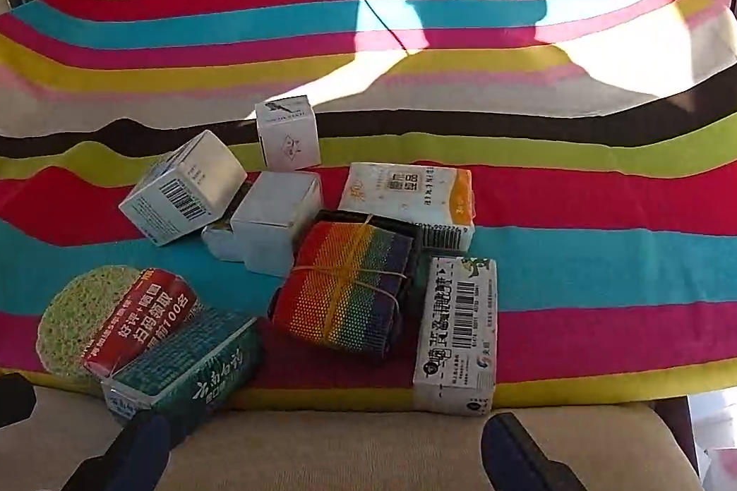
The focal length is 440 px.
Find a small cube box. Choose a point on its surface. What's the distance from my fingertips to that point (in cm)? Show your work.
Where the fingertips would meet: at (325, 413), depth ≈ 12.9 cm
Small cube box: at (289, 130), depth ≈ 27.4 cm
Ahead = object depth − fingertip depth = 27.4 − 12.9 = 14.5 cm
Right of the fingertips ≈ -2.3 cm
Down from the fingertips ≈ -14.5 cm
Straight-line distance = √(ahead² + right² + down²) = √(14.5² + (-2.3)² + (-14.5)²) = 20.6 cm
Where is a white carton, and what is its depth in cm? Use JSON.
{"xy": [458, 342], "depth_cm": 16.9}
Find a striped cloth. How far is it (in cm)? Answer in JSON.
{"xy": [613, 243], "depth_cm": 22.8}
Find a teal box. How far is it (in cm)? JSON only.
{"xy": [183, 370], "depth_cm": 15.8}
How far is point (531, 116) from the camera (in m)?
0.328
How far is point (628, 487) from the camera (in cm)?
13.2
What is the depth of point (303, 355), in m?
0.201
